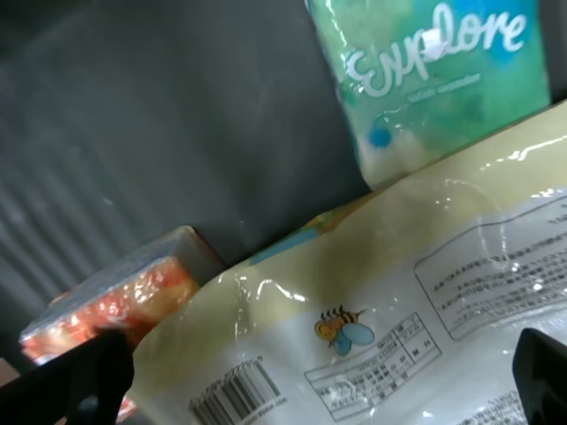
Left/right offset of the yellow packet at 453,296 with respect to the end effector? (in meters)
In the left-right direction, the yellow packet at 453,296 is displaced from the claw by 0.044m to the right.

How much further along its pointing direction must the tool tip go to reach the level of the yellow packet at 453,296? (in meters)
The fingertips would come level with the yellow packet at 453,296 after a forward move of 0.032m.

